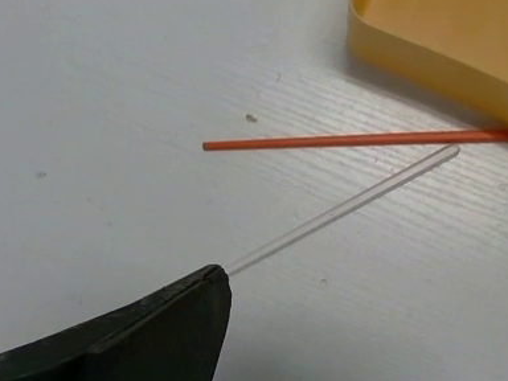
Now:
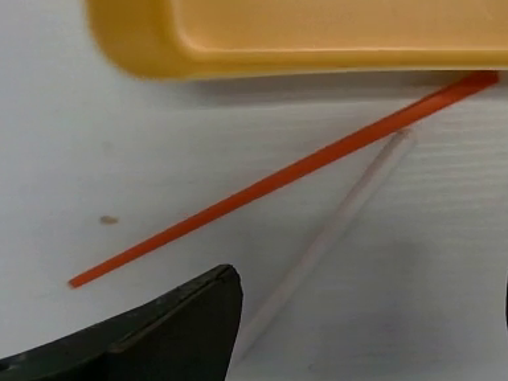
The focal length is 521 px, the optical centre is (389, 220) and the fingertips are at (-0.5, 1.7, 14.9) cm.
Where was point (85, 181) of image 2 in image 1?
[252, 90]
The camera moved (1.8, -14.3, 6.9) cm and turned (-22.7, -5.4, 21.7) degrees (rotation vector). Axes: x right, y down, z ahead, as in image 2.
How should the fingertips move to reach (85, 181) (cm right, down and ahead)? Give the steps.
Match in image 1: (252, 90)
Lens distortion: small
Corrected for the turn = (252, 90) rotated by (22.7, 5.4, -21.7) degrees = (197, -89)
Parallax in y = -89 - 181 = -270 px
Pixels from centre = -89 - 220 = -309 px
Depth = (focal length · move down - pixels from centre · move ahead) / parallax = (521 · (-14.3) - (-309) · 6.9) / (-270) = (-7450.3 - (-2132.1)) / (-270) = -5318.2 / (-270) = 19.7 cm
Right of the camera = (x - centre x) · depth / focal length = (85 - 389) · 19.7 / 521 = -11.5 cm
Down from the camera = (y - centre y) · depth / focal length = (181 - 220) · 19.7 / 521 = -1.5 cm
Offset = (right, down, depth) - fingertips = (-11.5, -1.5, 19.7) - (-0.5, 1.7, 14.9) = (-11.0, -3.2, 4.8) cm
Between the fingers? no
